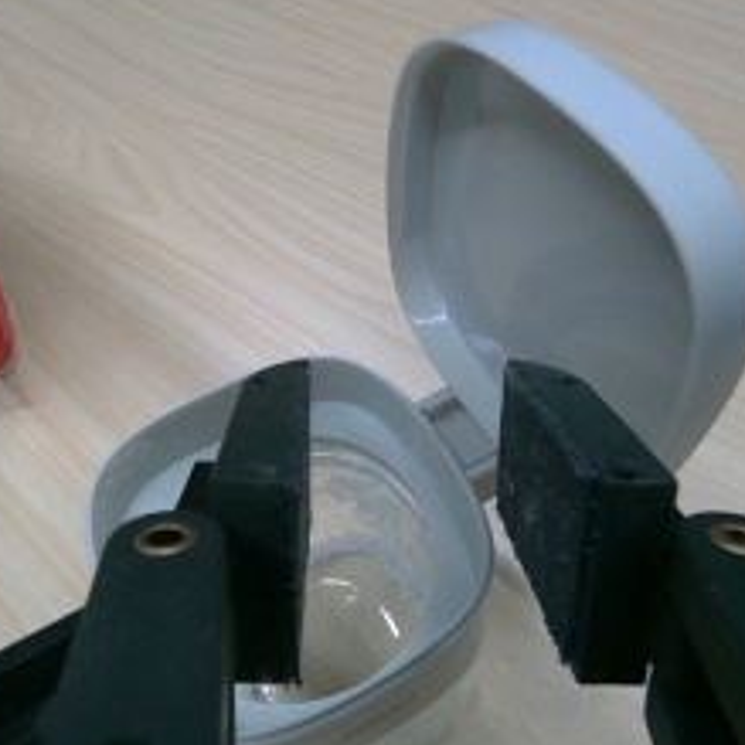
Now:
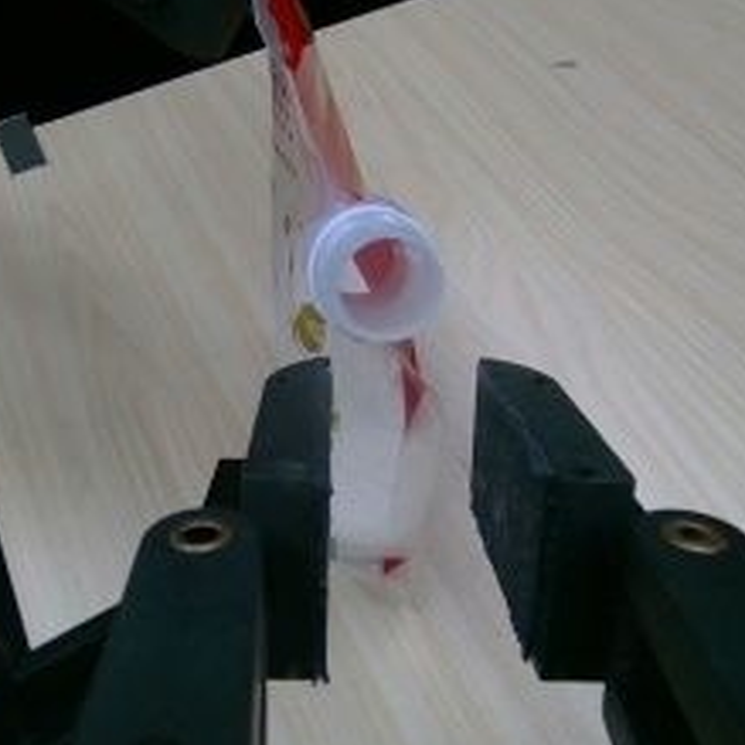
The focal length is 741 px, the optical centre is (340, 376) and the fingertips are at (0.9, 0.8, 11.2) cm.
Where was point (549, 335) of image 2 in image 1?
[138, 179]
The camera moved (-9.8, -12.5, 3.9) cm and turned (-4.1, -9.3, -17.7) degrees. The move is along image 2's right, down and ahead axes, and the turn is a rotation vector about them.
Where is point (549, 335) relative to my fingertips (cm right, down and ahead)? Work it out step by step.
In image 1: (138, 179)
Lens distortion: small
Corrected for the turn = (138, 179) rotated by (4.1, 9.3, 17.7) degrees = (334, 93)
Disparity in y = 93 - 335 = -242 px
Pixels from centre = 93 - 376 = -283 px
Depth = (focal length * move down - pixels from centre * move ahead) / disparity = (741 * (-12.5) - (-283) * 3.9) / (-242) = (-9262.5 - (-1103.7)) / (-242) = -8158.8 / (-242) = 33.7 cm
Right of the camera = (x - centre x) * depth / focal length = (549 - 340) * 33.7 / 741 = 9.5 cm
Down from the camera = (y - centre y) * depth / focal length = (335 - 376) * 33.7 / 741 = -1.9 cm
Offset = (right, down, depth) - fingertips = (9.5, -1.9, 33.7) - (0.9, 0.8, 11.2) = (8.6, -2.7, 22.5) cm
Is that point where the fingertips would close? no
